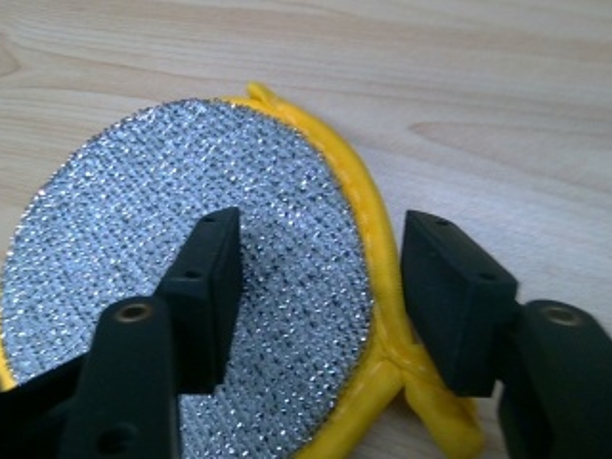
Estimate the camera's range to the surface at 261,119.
The surface at 261,119 sits about 11.5cm away.
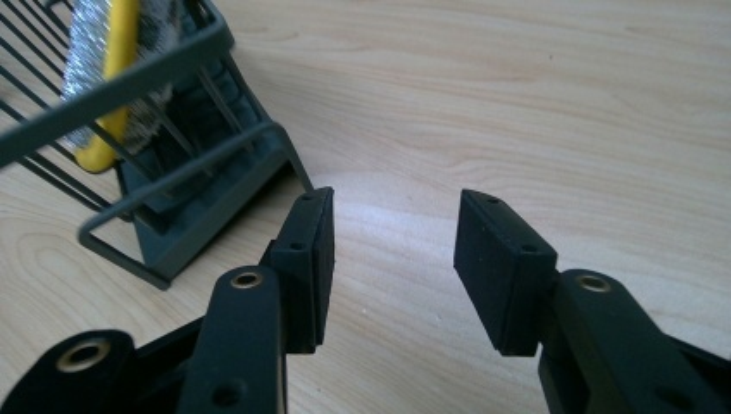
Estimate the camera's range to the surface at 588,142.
The surface at 588,142 sits about 19.6cm away.
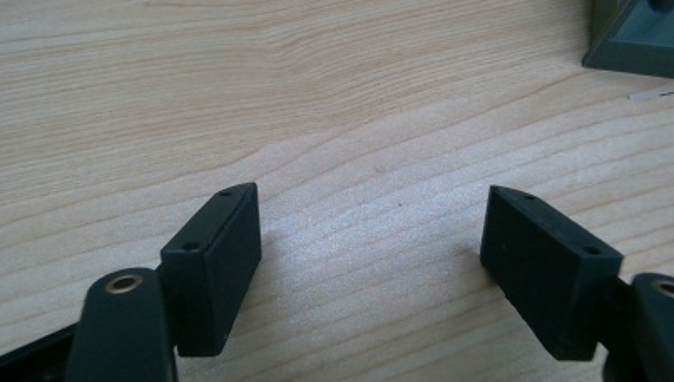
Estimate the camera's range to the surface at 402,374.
The surface at 402,374 sits about 9.3cm away.
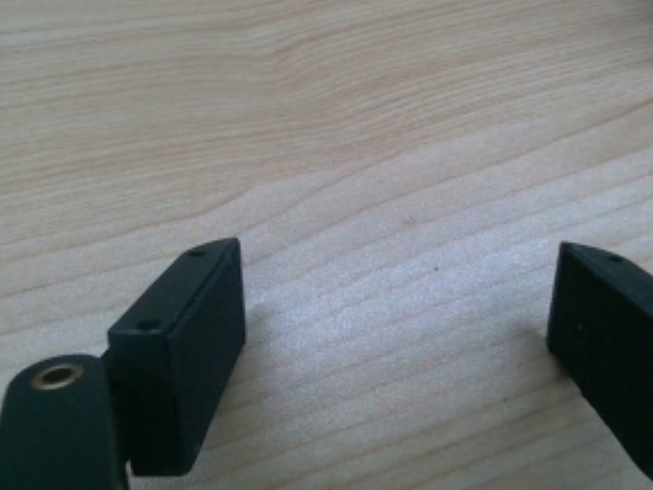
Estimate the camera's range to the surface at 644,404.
The surface at 644,404 sits about 6.4cm away.
